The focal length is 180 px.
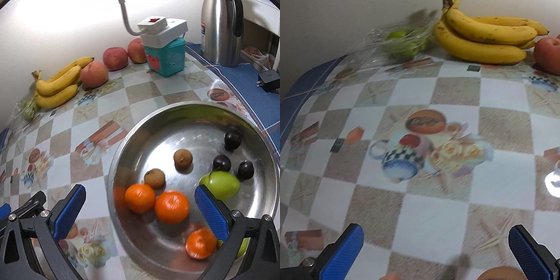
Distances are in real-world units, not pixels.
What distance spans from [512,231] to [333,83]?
44.1 cm

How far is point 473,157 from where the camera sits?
0.583 feet

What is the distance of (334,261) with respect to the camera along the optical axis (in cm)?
6.2

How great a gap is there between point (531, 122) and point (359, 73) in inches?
13.64

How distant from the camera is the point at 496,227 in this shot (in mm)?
132

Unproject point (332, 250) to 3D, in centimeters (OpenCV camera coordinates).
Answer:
(-4.7, 5.3, 6.8)

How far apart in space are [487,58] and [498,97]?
0.088m

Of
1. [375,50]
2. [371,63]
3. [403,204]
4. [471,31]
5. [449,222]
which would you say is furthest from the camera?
[371,63]

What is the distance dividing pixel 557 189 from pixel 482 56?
229 mm

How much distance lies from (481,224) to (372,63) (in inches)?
14.99

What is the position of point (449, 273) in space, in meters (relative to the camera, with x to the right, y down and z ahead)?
(0.024, 0.116, 0.119)

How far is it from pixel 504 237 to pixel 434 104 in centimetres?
18.1

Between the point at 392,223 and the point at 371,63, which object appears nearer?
the point at 392,223

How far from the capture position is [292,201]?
0.697 ft

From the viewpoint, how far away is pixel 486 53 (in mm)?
251

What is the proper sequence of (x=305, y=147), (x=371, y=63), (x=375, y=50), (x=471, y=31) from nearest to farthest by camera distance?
(x=471, y=31) < (x=305, y=147) < (x=375, y=50) < (x=371, y=63)

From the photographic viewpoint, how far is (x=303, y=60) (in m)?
0.511

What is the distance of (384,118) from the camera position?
246 millimetres

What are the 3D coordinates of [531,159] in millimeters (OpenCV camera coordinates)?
(118, 16, 159)

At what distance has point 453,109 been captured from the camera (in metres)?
0.221

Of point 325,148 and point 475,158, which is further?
point 325,148

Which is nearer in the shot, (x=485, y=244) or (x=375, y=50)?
(x=485, y=244)

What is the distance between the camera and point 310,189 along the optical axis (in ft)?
0.702
